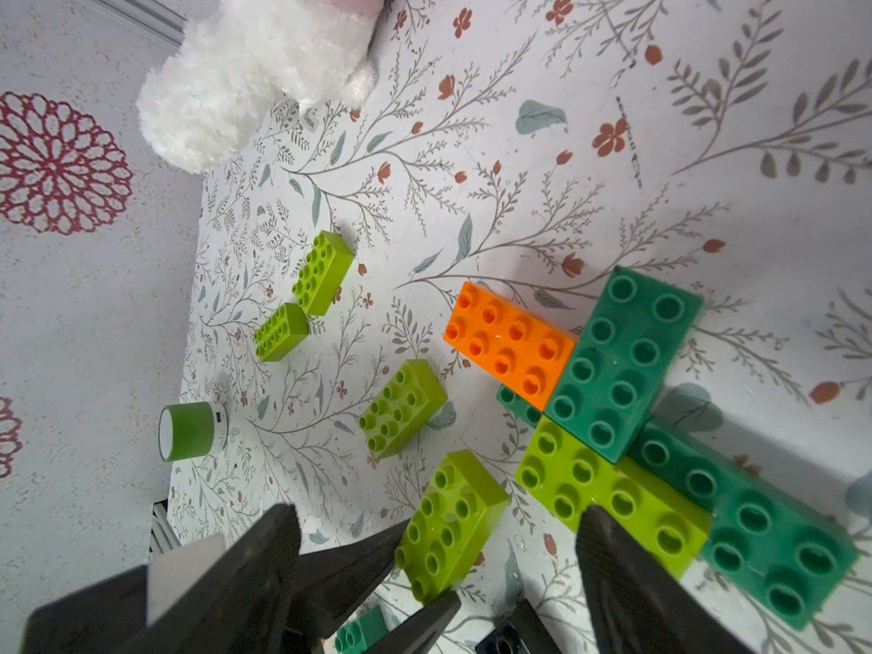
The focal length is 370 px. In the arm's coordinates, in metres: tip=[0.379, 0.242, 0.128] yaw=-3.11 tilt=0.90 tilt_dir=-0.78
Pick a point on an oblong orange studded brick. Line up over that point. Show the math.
Oblong orange studded brick: at (520, 348)
Spot straight below the gripper: (555, 474)
Error right in the image ≈ -0.014 m
Error up in the image ≈ 0.048 m
Image right, in the arm's axes = (cos(yaw), sin(yaw)) = (cos(-3.11), sin(-3.11)) = (-1.000, -0.032)
Image up, in the arm's axes = (-sin(yaw), cos(yaw)) = (0.032, -1.000)
Move = error right · image right + error up · image up = -0.014 · (-1.000, -0.032) + 0.048 · (0.032, -1.000) = (0.016, -0.048) m
New position = tip + move = (0.379, 0.242) + (0.016, -0.048) = (0.395, 0.194) m
Distance to move = √(0.016² + (-0.048)²) = 0.051 m
Lined up already (within 0.02 m)? 0.051 ≥ 0.02, so no
